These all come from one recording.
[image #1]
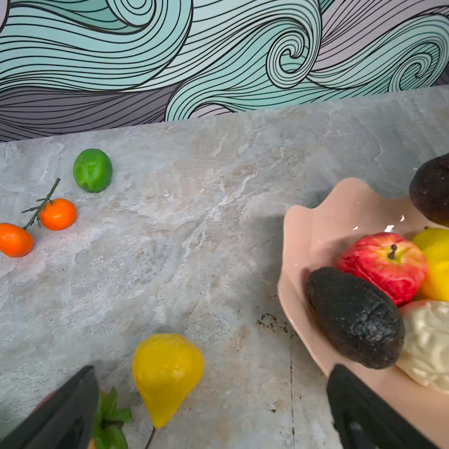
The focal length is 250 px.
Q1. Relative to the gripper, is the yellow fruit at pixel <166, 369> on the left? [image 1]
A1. Yes

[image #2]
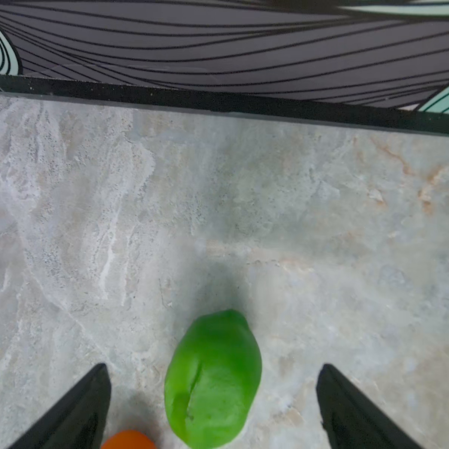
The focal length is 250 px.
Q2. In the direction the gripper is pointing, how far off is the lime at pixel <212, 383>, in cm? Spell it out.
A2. Two centimetres

